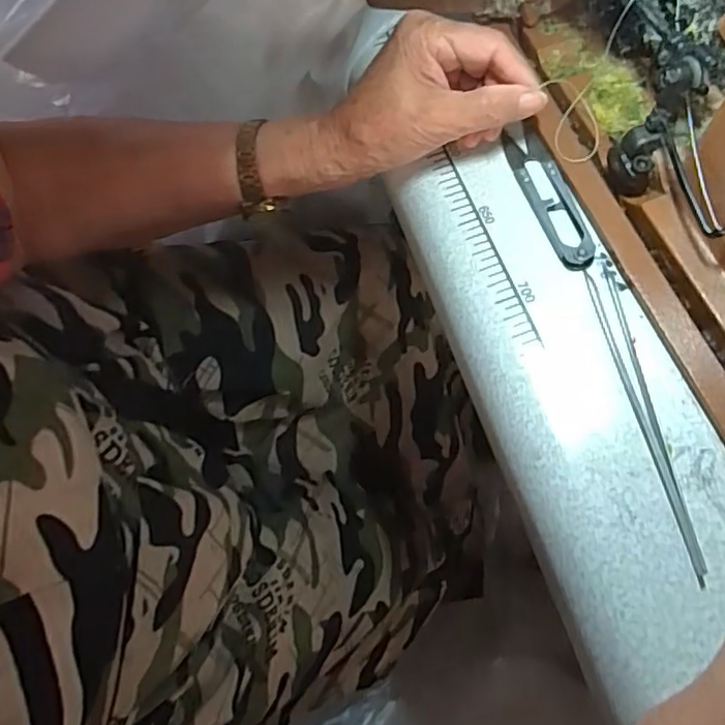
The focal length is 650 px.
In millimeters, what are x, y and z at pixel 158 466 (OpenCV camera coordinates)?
(-121, 59, 445)

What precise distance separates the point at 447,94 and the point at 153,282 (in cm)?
29.3

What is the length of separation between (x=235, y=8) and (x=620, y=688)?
42.9cm

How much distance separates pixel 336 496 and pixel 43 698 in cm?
36.7

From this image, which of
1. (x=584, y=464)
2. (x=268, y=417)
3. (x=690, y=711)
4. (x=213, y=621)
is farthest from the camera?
(x=268, y=417)

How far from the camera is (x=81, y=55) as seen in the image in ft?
1.450

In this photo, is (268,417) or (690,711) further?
(268,417)

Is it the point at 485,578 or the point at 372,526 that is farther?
the point at 485,578

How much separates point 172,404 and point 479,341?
25.4 cm

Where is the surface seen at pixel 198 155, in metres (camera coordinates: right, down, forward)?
(-0.087, -0.116, 0.359)

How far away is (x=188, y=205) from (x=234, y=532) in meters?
0.230

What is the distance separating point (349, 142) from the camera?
1.084ft

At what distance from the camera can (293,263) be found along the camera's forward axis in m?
0.539

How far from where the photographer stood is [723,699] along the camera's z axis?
0.207 meters

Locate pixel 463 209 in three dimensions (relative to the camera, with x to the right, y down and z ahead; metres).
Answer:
(0.056, -0.085, 0.341)

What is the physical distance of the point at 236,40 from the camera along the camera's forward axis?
0.428 metres

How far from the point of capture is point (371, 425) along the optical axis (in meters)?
0.655

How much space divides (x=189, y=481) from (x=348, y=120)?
0.864 ft

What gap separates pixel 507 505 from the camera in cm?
90.8

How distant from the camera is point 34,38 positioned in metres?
0.438

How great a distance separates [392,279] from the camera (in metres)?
0.566

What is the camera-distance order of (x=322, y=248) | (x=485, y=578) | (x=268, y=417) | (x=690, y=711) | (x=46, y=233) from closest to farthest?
1. (x=690, y=711)
2. (x=46, y=233)
3. (x=322, y=248)
4. (x=268, y=417)
5. (x=485, y=578)

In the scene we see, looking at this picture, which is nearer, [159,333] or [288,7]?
[288,7]
